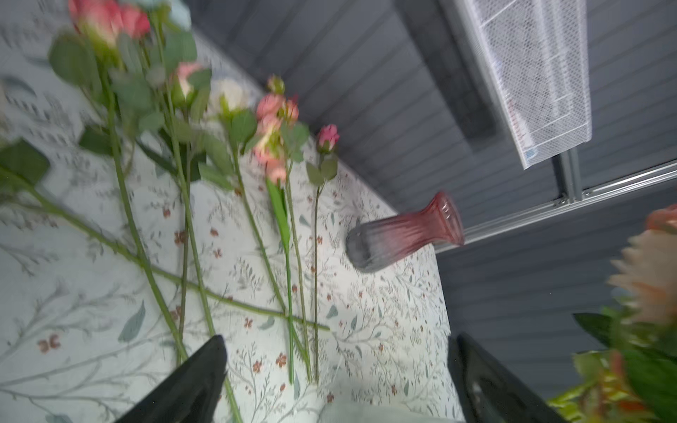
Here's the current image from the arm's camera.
**Numbering the items starting from the image's left edge, which gets number 1, the pink fabric rose @ column 271, row 103 or the pink vase?**
The pink fabric rose.

**If the pink vase is struck on the side facing toward the pink fabric rose @ column 271, row 103, which way does it get knocked from the camera's view, right or left?**
Right.

**Reading the photo row by row from the top, which of the pink fabric rose @ column 271, row 103 or the pink vase would you reach first?**
The pink fabric rose.

